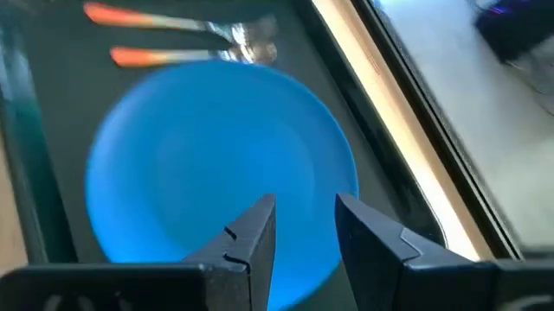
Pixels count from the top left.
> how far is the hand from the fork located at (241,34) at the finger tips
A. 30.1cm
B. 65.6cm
A. 30.1cm
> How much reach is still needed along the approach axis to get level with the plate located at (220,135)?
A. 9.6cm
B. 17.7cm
B. 17.7cm
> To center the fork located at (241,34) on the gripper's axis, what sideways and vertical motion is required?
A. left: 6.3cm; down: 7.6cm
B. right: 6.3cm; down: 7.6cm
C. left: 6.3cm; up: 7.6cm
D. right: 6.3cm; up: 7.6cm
C. left: 6.3cm; up: 7.6cm
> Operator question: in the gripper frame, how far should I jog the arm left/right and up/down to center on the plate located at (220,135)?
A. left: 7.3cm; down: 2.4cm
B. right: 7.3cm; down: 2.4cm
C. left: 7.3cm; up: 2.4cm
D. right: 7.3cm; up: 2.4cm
A. left: 7.3cm; down: 2.4cm
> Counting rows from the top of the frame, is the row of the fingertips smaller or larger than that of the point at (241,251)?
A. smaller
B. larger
A. smaller
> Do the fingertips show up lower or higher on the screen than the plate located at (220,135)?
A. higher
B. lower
B. lower
